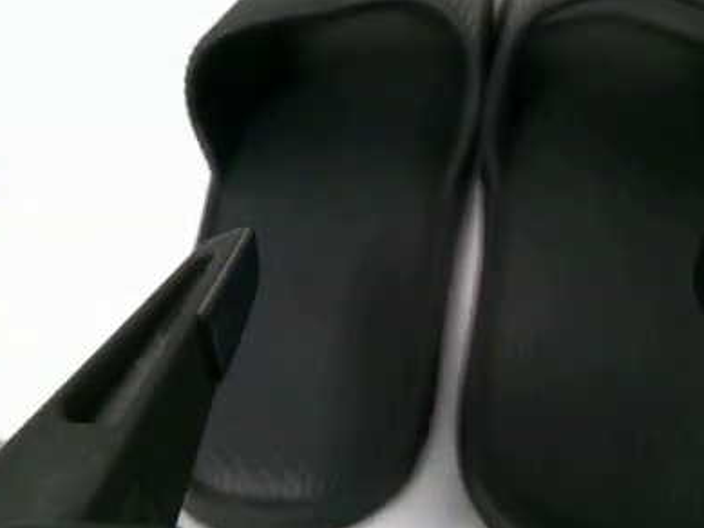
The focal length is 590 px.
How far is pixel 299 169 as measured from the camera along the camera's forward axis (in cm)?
18.9

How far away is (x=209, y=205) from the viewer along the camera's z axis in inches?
7.50

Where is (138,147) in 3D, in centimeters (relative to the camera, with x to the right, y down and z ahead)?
(-7.5, -4.2, 22.6)

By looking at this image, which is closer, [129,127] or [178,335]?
[178,335]

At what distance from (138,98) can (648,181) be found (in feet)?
0.616

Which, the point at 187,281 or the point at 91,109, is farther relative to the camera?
the point at 91,109

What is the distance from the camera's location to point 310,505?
5.69 inches

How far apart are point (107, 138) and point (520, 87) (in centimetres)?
14.9

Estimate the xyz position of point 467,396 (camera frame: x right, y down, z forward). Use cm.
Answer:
(2.9, 3.3, 14.6)

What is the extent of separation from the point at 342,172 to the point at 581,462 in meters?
0.107

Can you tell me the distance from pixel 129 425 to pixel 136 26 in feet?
1.570

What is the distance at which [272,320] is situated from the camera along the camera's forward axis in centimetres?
16.6

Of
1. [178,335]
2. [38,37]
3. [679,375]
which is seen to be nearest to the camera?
[178,335]

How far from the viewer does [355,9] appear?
0.199m

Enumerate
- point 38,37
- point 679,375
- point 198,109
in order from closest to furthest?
1. point 679,375
2. point 198,109
3. point 38,37

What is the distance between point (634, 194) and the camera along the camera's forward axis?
0.161m

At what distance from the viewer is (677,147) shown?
0.541 ft

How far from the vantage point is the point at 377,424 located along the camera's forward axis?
0.149 meters

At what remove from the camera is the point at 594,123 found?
174 mm

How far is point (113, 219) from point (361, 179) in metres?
0.087

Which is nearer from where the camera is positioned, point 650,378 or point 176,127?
point 650,378

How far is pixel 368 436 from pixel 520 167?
90mm

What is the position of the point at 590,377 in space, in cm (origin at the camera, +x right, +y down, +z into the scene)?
(5.9, 2.8, 14.0)
